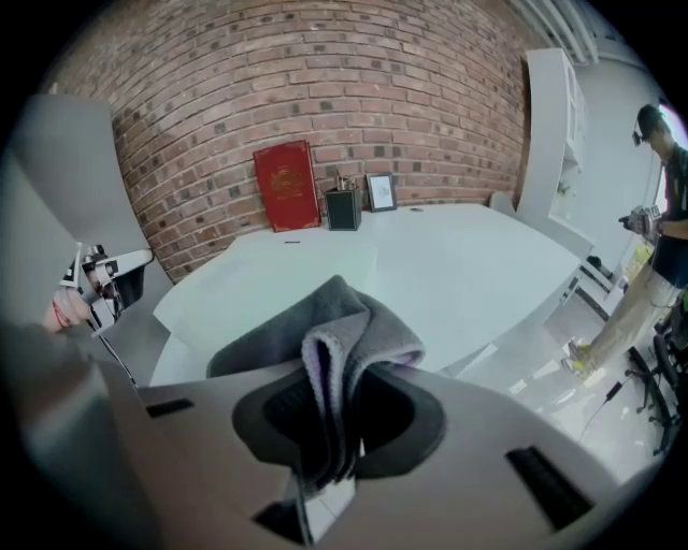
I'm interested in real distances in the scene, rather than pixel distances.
- Measure the straight-line distance from the point at (433,199) to the point at (479,372). Tell me briefly.
- It's about 31.6 inches.
- Measure the straight-line distance from the point at (267,240) to the point at (483,285). Tell me briefly.
- It's about 23.5 inches.
- Measure the straight-line distance from the point at (297,241) to the point at (426,208). Tell me briefly.
- It's about 22.1 inches.
- Is it the point at (267,240) or the point at (381,263) that's farther from the camera? Tell me briefly.
- It's the point at (267,240).
- What's the camera's distance to the point at (426,208)? Tell me briefly.
- Roughly 25.3 inches from the viewpoint.
- Which is the more faraway one, the point at (479,372) or the point at (297,241)? Tell me briefly.
- That would be the point at (297,241).
